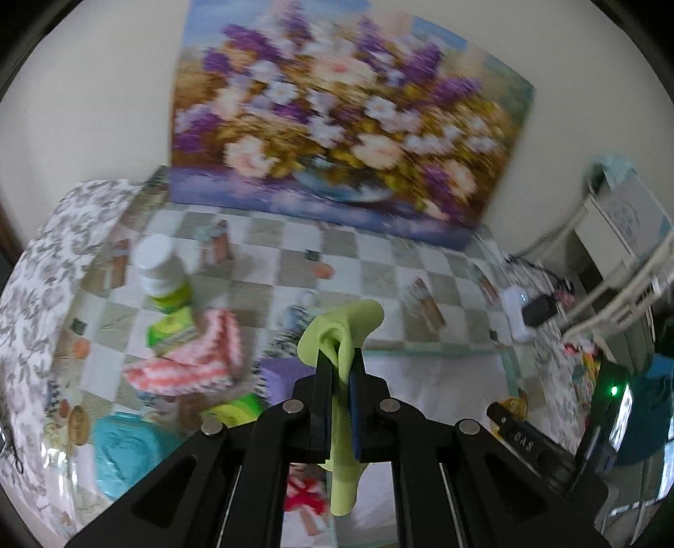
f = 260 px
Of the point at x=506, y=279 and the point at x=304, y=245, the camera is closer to the point at x=304, y=245.
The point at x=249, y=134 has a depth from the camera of 334 mm.
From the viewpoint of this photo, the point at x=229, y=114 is 306 mm away.
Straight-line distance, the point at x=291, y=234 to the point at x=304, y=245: 31 mm.
